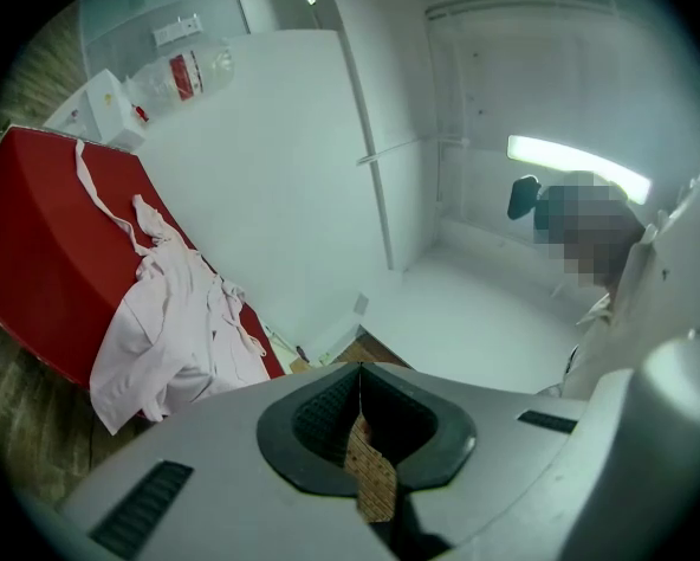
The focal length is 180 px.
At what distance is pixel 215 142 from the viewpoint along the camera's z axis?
0.630 metres

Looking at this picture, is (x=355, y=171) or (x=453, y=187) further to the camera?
(x=453, y=187)

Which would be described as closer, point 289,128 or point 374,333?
point 289,128

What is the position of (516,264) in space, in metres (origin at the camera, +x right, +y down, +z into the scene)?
(1.949, -0.176, 1.628)

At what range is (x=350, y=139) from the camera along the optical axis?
1.060 m

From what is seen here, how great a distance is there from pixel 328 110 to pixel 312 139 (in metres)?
0.227

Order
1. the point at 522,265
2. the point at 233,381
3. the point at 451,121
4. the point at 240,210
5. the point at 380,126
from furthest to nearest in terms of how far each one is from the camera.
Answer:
1. the point at 522,265
2. the point at 451,121
3. the point at 380,126
4. the point at 240,210
5. the point at 233,381

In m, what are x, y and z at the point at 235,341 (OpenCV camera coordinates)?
(-0.416, 0.224, 0.577)

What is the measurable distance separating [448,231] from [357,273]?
145.5cm

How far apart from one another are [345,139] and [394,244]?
1.110 meters

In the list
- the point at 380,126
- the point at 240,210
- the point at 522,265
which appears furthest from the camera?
the point at 522,265

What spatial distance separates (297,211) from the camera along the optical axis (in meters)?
1.095

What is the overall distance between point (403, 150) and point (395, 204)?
1.618 feet

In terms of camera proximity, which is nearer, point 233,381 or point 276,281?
point 233,381

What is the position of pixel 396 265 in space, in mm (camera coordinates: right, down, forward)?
(547, -173, 2042)

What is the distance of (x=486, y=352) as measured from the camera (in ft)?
4.318

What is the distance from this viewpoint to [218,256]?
0.904m

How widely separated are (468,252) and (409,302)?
3.739 ft

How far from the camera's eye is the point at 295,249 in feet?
3.973

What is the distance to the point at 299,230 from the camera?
1170mm

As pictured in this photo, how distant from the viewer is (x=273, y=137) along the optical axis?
0.789 m

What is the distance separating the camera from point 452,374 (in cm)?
130.3

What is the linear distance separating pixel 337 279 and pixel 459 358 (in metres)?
1.310
